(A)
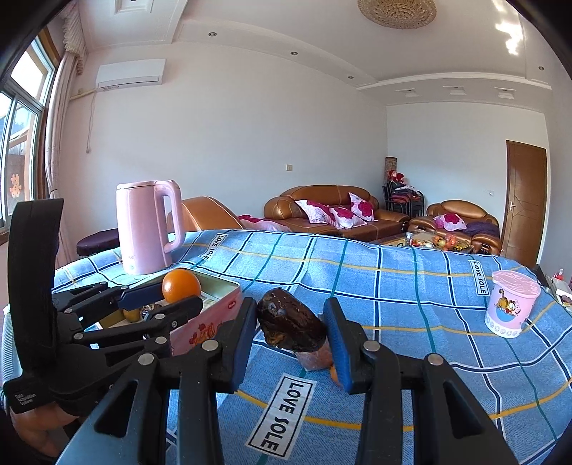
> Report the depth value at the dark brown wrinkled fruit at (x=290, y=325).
approx. 0.10 m
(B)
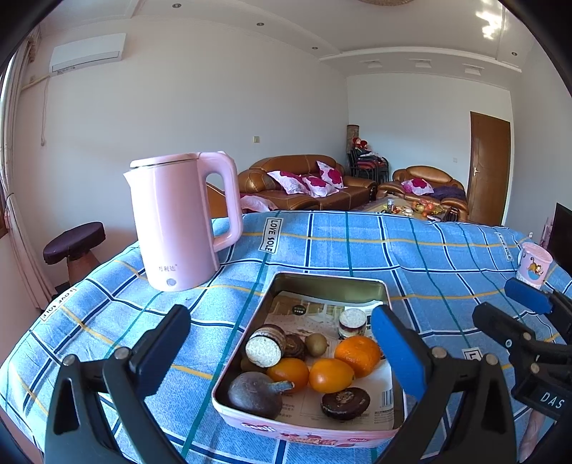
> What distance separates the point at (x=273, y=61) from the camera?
approx. 2.33 m
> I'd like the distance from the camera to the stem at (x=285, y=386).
approx. 0.14 m
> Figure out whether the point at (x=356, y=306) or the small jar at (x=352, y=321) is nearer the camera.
the small jar at (x=352, y=321)
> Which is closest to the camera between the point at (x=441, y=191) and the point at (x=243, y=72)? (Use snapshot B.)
the point at (x=243, y=72)
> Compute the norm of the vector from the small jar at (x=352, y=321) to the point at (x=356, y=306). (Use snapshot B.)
approx. 0.06 m
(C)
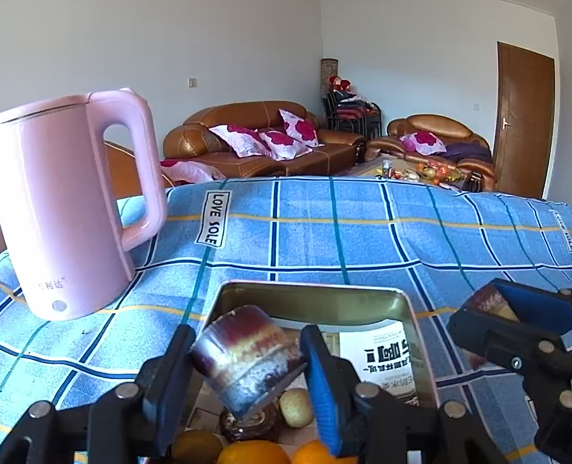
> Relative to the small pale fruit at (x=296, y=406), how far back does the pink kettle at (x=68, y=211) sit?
approx. 0.06 m
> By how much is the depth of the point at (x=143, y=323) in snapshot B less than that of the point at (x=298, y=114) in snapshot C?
3.05 m
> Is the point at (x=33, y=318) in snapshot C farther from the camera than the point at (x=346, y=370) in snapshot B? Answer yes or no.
yes
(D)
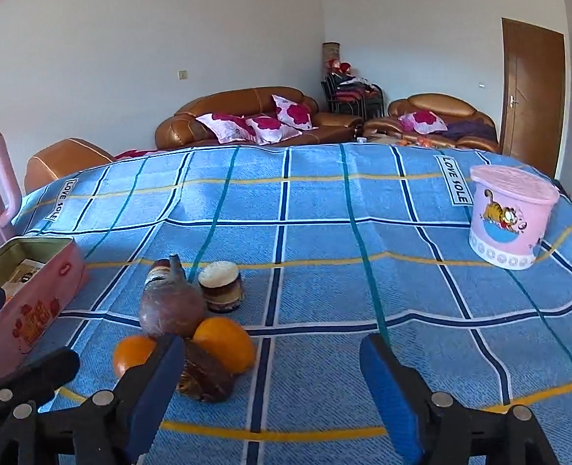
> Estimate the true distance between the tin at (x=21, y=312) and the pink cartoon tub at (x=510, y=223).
approx. 0.44 m
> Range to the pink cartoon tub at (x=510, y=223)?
approx. 0.23 m
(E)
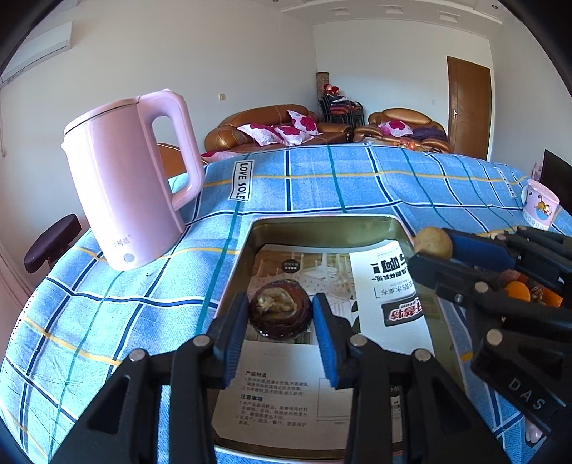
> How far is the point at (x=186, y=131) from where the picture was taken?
approx. 0.23 m
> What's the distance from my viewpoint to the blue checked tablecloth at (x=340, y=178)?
approx. 0.34 m
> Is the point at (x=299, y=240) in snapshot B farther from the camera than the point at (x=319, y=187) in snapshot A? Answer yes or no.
no
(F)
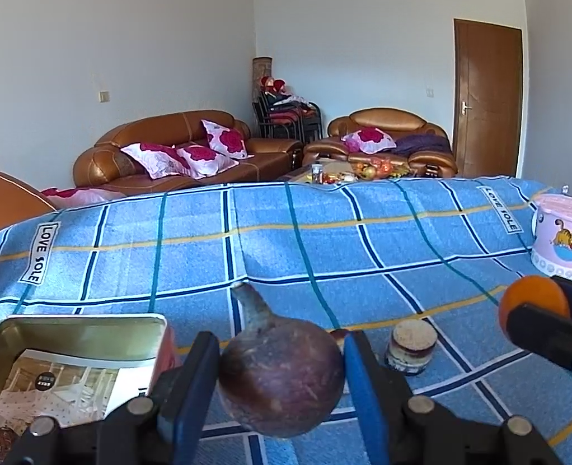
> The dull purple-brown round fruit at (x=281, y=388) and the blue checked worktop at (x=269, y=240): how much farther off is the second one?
approx. 0.26 m
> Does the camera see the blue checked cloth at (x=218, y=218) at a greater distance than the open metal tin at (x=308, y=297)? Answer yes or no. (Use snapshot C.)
yes
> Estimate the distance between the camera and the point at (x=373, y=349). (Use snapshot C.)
approx. 0.22 m
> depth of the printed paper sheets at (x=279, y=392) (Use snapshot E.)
approx. 0.12 m
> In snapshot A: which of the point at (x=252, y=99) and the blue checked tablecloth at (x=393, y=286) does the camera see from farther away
the point at (x=252, y=99)
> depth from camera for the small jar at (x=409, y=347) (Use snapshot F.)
approx. 0.20 m
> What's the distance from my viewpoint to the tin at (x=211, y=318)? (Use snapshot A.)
approx. 0.25 m
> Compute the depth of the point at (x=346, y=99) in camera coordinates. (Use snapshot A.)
approx. 3.11 m
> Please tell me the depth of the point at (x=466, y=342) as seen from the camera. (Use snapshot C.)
approx. 0.11 m
